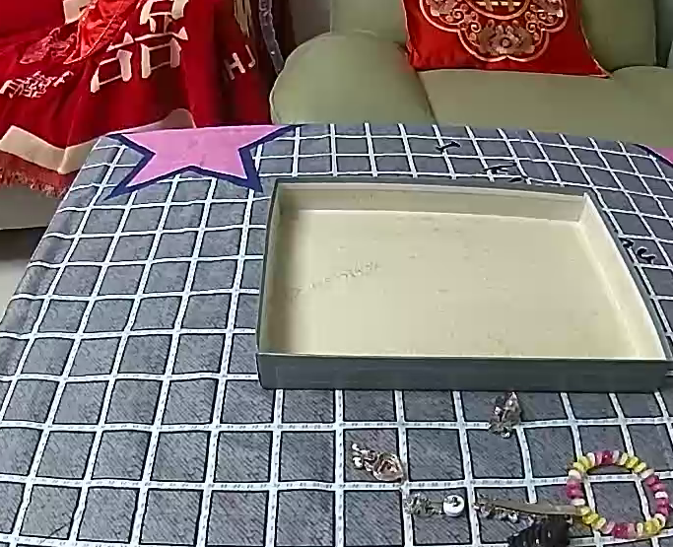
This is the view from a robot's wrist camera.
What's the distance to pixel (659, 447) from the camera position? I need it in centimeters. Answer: Approximately 36.9 cm.
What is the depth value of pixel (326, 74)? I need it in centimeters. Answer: Approximately 96.2 cm.
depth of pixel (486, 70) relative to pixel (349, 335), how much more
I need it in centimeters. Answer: Approximately 70.3 cm.
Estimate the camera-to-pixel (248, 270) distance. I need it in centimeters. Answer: Approximately 49.6 cm.
